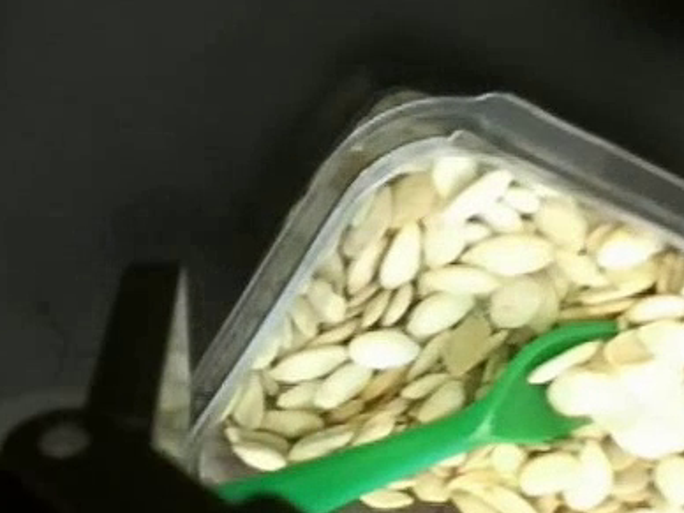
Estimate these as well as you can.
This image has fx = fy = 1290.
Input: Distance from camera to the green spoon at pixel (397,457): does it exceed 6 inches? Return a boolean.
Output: true
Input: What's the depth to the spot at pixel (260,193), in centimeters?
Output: Close to 35.9 centimeters.
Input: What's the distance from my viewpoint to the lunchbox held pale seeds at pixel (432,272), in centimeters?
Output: The camera is 31.8 centimeters from the lunchbox held pale seeds at pixel (432,272).
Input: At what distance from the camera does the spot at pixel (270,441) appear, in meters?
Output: Close to 0.331 meters.
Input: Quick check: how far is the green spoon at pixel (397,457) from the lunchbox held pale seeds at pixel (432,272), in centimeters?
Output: Approximately 4.5 centimeters.
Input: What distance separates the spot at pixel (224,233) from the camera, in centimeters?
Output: That's 36.5 centimeters.
